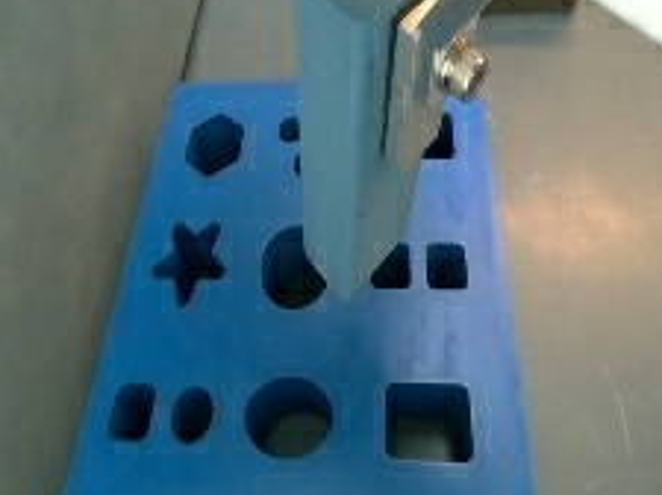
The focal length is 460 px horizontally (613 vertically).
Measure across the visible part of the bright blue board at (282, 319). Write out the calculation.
Actual span ≈ 22.7 cm
Edges: (116, 307), (512, 336)
Span in the image = √((512 − 116)² + (336 − 307)²) = 397 px
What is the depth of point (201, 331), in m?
0.262
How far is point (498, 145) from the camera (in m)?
0.371
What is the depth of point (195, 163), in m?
0.336
